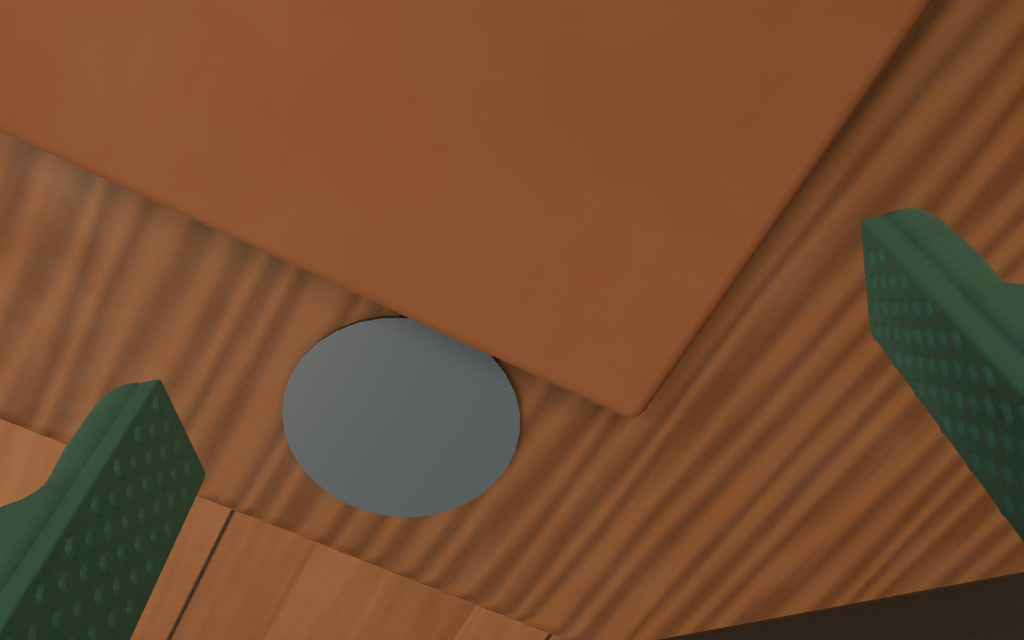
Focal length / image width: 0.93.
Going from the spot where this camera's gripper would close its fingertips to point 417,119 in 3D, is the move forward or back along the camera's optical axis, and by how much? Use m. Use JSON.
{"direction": "forward", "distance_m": 0.112}

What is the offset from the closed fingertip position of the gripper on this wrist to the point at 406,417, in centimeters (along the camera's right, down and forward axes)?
(-3.5, 2.7, 16.9)

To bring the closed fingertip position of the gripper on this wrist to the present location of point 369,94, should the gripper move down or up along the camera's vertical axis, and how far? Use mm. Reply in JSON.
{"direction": "up", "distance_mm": 67}

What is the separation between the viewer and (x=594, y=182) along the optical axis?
0.896 feet

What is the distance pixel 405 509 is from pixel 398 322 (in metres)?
0.075

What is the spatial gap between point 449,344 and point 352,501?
0.073m

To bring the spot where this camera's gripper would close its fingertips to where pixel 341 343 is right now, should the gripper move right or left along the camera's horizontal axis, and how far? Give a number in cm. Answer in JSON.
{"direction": "left", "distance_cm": 5.5}

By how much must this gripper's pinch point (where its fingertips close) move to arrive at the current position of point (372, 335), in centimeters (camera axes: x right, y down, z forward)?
(-4.5, -0.1, 15.5)

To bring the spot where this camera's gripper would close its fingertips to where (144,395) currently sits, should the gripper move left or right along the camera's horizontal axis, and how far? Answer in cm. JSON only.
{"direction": "left", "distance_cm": 5.7}

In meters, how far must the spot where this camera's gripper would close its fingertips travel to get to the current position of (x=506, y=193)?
0.129

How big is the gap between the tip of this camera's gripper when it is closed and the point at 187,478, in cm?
5.6

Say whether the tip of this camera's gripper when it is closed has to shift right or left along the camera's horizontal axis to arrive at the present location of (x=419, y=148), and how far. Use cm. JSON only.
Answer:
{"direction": "left", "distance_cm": 2.6}

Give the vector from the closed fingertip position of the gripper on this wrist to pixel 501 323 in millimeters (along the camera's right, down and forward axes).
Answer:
(-3, -4, 141)

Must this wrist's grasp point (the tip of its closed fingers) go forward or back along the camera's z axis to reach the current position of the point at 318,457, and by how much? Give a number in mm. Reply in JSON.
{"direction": "forward", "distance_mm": 177}

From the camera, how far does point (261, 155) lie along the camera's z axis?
0.269 m

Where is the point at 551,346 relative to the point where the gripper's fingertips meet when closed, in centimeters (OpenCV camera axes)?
(1.2, 0.3, 14.5)

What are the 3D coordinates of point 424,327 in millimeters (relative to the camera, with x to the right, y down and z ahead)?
(-28, 2, 306)

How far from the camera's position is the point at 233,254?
11.66 inches

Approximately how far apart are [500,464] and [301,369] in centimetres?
7.5

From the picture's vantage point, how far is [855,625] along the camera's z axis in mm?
61
